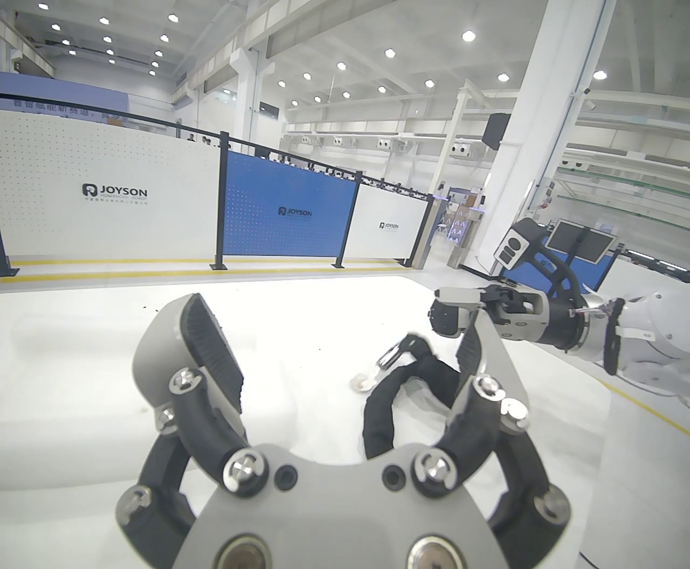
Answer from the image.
Q1. Which is the far one, pixel (x=593, y=282) or pixel (x=612, y=368)?
A1. pixel (x=593, y=282)

Q2. hey which is further back, pixel (x=607, y=406) or pixel (x=554, y=342)
A2. pixel (x=607, y=406)

Q3. Find the distance between pixel (x=277, y=79) and pixel (x=479, y=355). I need it in mm.
A3. 8082 mm

Q4. Pixel (x=277, y=79) — depth (mm)?
A4. 5979 mm

